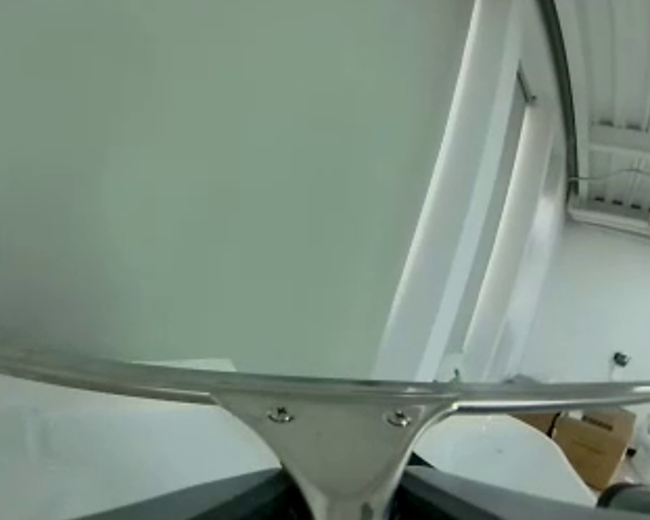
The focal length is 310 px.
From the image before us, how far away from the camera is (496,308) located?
1.914 m

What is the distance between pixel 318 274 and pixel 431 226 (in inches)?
22.10

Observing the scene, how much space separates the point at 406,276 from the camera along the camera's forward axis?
1.224 m

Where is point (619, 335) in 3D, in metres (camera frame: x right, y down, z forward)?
(3.562, 0.778, 2.869)

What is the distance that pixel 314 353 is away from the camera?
95.1 cm

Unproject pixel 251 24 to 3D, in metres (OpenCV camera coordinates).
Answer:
(-0.153, -0.495, 0.593)

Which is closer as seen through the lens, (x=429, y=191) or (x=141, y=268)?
(x=141, y=268)

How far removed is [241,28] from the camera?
0.582 metres

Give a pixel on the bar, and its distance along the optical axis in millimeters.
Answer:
(297,391), 107 millimeters

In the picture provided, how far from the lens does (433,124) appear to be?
3.760 feet

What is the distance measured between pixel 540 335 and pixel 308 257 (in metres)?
3.949

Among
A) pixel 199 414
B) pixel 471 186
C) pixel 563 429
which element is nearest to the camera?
pixel 199 414

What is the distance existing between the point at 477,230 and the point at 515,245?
93.8 centimetres

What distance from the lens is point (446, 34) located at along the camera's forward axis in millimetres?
1087

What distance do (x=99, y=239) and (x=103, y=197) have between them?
0.071 metres

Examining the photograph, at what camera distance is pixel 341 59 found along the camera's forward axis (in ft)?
2.553

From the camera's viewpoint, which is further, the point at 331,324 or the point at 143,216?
the point at 331,324

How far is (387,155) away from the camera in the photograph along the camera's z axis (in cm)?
99.1
